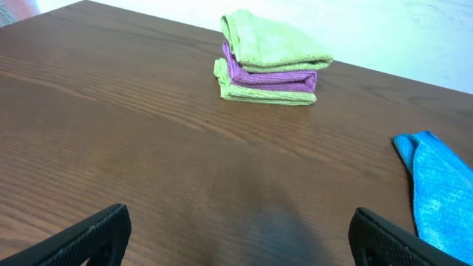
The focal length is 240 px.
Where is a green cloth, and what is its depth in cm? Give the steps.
Pixel: (271, 48)
Endpoints: (222, 32), (323, 67)
Apparent size = √((323 - 222)² + (67 - 32)²) = 107 px
Actual size ≈ 16.5 cm
Depth = focal length × actual size / apparent size = 240 × 16.5 / 107 = 37.0 cm
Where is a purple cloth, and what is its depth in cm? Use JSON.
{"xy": [298, 80], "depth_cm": 37.8}
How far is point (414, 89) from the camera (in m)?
0.523
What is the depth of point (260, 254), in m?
0.222
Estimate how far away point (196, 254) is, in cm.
21.4
